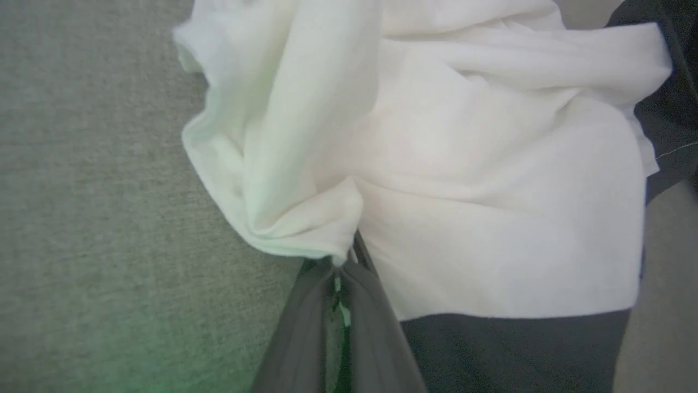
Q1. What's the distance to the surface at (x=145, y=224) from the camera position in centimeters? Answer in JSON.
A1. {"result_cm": 8.2}

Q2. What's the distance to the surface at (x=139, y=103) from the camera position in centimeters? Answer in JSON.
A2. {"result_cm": 9.4}

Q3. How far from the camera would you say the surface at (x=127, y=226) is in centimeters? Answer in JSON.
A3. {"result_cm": 8.1}

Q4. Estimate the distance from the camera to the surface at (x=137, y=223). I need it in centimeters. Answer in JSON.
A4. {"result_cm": 8.2}

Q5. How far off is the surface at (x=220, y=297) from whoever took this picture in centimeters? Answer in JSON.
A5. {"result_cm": 8.2}

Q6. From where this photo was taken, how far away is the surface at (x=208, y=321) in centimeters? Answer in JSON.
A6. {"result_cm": 8.0}

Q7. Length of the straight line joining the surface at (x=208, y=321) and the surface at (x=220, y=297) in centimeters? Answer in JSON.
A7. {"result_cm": 0.7}

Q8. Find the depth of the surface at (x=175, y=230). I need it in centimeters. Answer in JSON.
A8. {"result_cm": 8.4}

